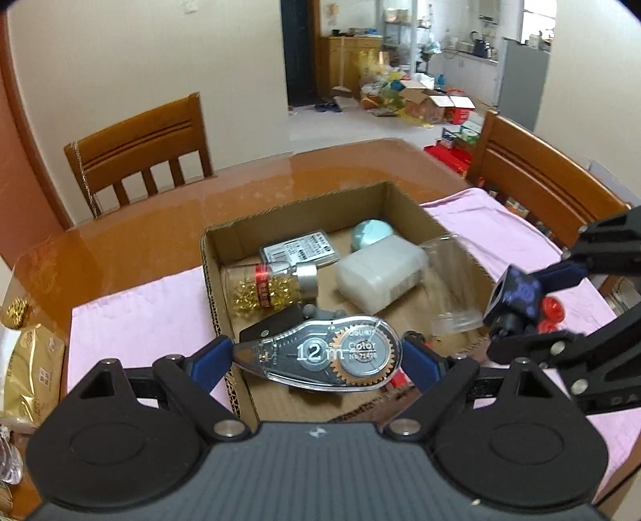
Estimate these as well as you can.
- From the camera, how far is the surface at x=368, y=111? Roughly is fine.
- In camera coordinates, the surface at x=368, y=111 has a depth of 120 inches.
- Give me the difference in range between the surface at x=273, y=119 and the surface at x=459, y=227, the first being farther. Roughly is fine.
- The surface at x=273, y=119 is farther from the camera than the surface at x=459, y=227 by 59 inches.
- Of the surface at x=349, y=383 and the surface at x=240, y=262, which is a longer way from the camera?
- Seen from the camera, of the surface at x=349, y=383 and the surface at x=240, y=262 the further one is the surface at x=240, y=262.
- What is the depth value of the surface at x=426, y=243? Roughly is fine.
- The camera is separated from the surface at x=426, y=243 by 12 inches.
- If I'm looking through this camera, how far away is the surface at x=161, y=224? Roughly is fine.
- The estimated depth of the surface at x=161, y=224 from the camera is 17 inches.
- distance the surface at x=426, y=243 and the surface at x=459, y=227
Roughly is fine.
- Going straight from the surface at x=426, y=243 to the surface at x=459, y=227 covers 6 inches.
